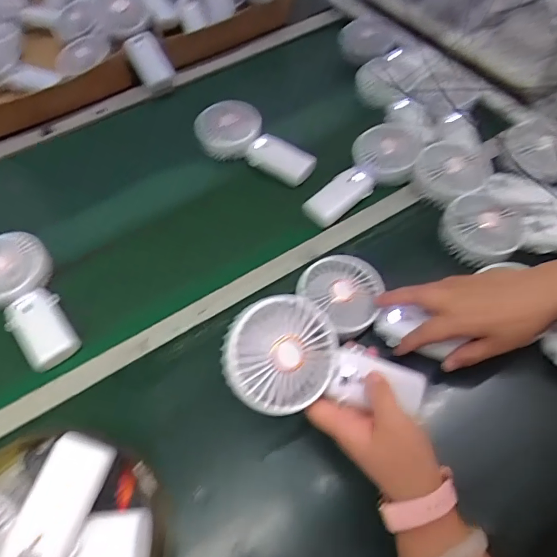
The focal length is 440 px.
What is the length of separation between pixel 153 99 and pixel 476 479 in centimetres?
70.6

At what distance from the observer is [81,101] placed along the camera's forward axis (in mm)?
707

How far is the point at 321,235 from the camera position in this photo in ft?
1.82

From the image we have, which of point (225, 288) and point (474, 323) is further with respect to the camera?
point (225, 288)

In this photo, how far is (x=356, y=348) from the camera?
0.38 metres

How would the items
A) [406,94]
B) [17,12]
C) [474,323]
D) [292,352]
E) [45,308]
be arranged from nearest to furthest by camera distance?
1. [292,352]
2. [474,323]
3. [45,308]
4. [406,94]
5. [17,12]

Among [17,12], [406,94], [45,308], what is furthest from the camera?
[17,12]

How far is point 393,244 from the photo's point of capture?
0.54 m

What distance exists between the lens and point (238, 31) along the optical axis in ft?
2.44

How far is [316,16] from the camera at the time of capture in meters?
0.81

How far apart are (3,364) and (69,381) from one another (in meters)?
0.08

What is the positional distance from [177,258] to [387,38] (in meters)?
0.48

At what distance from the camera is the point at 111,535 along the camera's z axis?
0.34 meters

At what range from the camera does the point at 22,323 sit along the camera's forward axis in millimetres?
496

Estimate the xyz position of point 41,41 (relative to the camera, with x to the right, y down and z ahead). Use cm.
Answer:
(-44.6, -44.6, 82.9)

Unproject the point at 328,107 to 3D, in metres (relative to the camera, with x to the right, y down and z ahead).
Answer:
(0.081, -0.277, 0.716)

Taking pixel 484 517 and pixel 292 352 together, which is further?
pixel 484 517

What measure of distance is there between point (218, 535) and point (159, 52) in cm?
69.5

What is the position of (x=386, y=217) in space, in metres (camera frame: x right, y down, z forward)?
(0.141, -0.080, 0.575)

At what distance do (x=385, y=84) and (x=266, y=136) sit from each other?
194 mm

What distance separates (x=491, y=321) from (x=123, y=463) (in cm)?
36.4

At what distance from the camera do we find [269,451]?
1.446 ft

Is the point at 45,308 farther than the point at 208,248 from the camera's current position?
No
